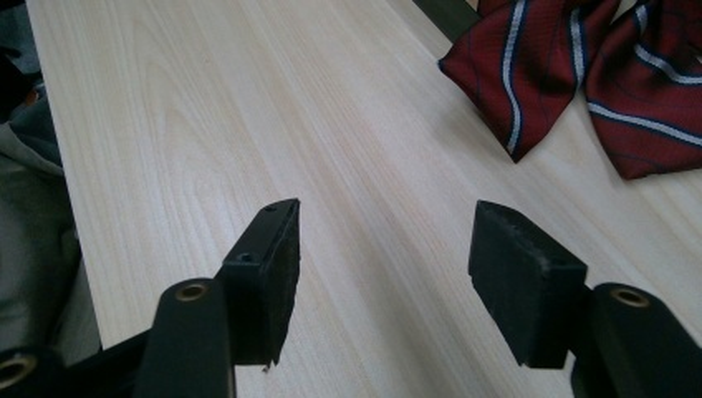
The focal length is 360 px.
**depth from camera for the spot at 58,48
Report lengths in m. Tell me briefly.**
0.244 m from the camera.

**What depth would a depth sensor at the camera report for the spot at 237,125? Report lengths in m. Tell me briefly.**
About 0.203 m.

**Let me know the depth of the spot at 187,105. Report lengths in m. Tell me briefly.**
0.212 m, roughly.

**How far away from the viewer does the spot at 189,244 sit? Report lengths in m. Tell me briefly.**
It's about 0.182 m away.

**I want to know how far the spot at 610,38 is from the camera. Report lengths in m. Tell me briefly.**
That's 0.169 m.

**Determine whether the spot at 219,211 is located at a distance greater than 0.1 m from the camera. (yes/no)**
Yes

